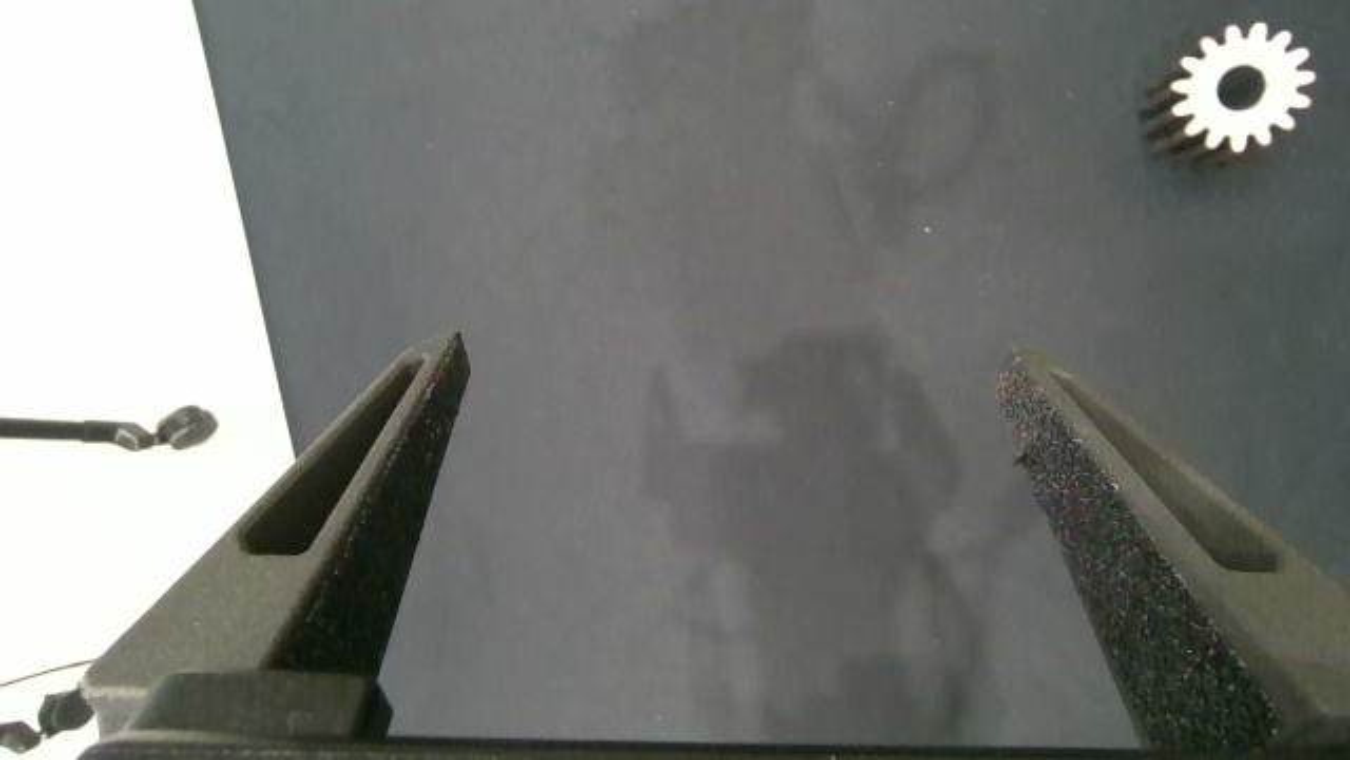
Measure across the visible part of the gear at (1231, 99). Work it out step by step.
Physical span ~ 3.9 cm
Endpoints: (1190, 58), (1270, 139)
Span in the image = sqrt((1270 - 1190)**2 + (139 - 58)**2) = 114 px
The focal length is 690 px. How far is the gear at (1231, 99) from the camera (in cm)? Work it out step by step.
Distance from the camera = focal length * physical span / span in the image = 690 * 3.9 / 114 = 23.6 cm
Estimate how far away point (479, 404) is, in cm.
32.7
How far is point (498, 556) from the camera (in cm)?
33.3
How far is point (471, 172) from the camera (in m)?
0.317
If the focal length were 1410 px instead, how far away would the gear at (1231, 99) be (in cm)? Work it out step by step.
Distance from the camera = focal length * physical span / span in the image = 1410 * 3.9 / 114 = 48.2 cm
